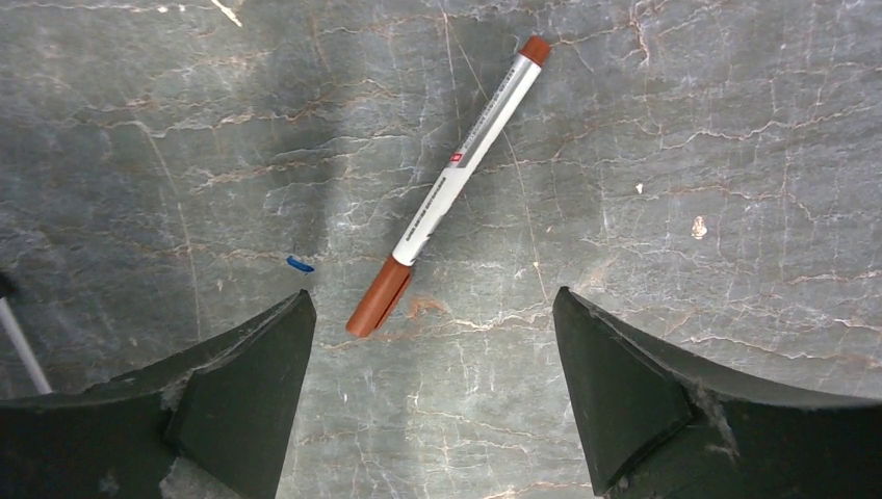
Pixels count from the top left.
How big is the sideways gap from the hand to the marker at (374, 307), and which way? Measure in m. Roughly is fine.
Left 0.03 m
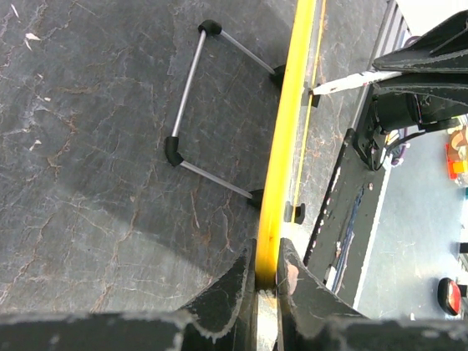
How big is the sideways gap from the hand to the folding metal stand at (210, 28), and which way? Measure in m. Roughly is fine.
Left 0.06 m
